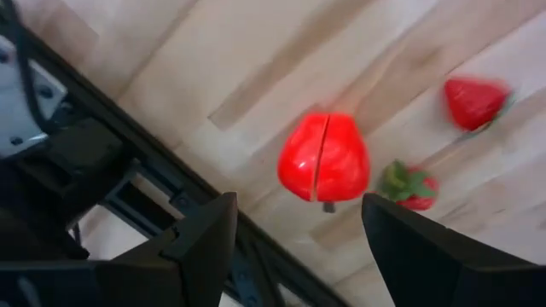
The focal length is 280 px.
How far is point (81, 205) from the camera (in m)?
0.171
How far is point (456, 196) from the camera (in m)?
0.228
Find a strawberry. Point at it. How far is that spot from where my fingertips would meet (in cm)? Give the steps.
Where the fingertips would meet: pixel (300, 204), depth ~ 11.0 cm
Strawberry: pixel (476, 96), depth ~ 17.0 cm
Ahead = object depth - fingertip depth = 17.0 - 11.0 = 6.0 cm
Right of the fingertips ~ 11.5 cm
Down from the fingertips ~ -5.6 cm
Straight-line distance = sqrt(ahead**2 + right**2 + down**2) = sqrt(6.0**2 + 11.5**2 + (-5.6)**2) = 14.1 cm
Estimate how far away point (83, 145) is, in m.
0.172
